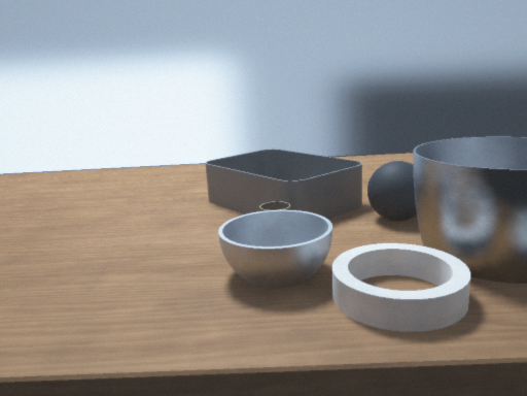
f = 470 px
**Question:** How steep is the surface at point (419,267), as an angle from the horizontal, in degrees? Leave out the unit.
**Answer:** 90

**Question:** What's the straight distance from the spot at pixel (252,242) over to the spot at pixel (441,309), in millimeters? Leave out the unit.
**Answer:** 185

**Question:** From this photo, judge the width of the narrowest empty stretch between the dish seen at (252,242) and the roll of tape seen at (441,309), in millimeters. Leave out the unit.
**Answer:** 10

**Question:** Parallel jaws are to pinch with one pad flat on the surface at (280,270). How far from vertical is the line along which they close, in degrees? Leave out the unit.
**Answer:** 70

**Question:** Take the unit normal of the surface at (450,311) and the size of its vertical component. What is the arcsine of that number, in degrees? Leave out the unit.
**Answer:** 0

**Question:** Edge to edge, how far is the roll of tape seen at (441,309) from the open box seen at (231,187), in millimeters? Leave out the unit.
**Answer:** 130

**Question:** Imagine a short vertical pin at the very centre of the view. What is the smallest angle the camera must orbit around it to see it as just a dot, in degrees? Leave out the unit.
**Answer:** 74

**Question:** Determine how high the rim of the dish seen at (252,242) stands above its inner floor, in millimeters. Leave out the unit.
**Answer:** 38

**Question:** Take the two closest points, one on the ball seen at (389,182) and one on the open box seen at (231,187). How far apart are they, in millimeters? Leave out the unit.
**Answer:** 26

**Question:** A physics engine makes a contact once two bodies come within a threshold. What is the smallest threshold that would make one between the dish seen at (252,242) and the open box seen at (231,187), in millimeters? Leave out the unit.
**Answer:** 69

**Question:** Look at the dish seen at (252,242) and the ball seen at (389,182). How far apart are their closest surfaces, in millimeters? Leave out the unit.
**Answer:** 106

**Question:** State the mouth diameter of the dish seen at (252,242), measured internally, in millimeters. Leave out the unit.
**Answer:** 91

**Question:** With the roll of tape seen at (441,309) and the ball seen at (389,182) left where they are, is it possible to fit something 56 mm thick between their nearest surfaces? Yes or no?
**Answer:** Yes.

